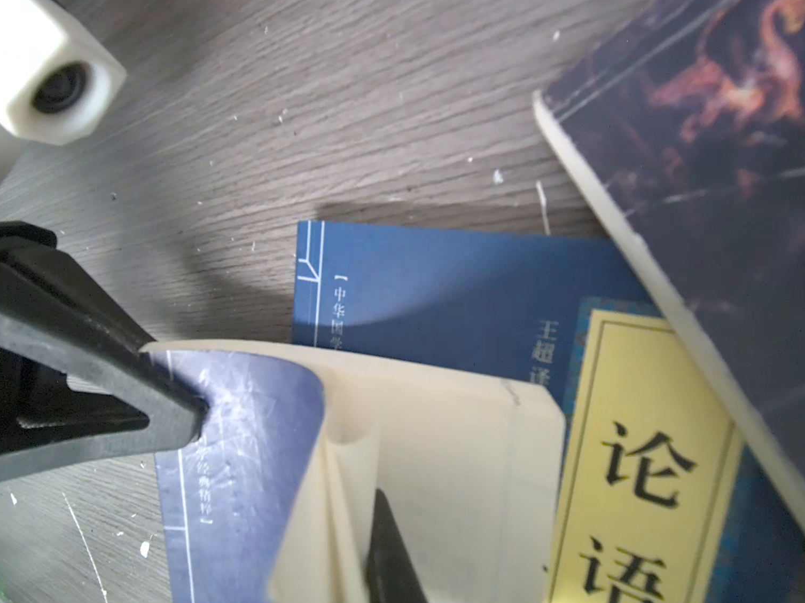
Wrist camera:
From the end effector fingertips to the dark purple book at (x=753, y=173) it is 10.4 cm.
